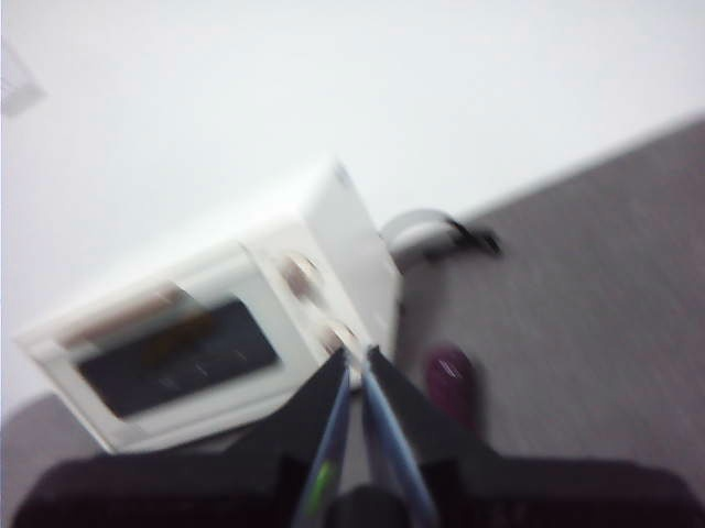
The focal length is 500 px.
* **hand lateral shift for the oven located at (221, 331):** Left 136 mm.
* **horizontal and vertical gripper correction for the eggplant located at (451, 380):** Right 76 mm and down 170 mm.
* **depth reading for the oven located at (221, 331):** 487 mm.
* **fingers to the eggplant located at (451, 380) forward along the gripper's axis:** 236 mm.
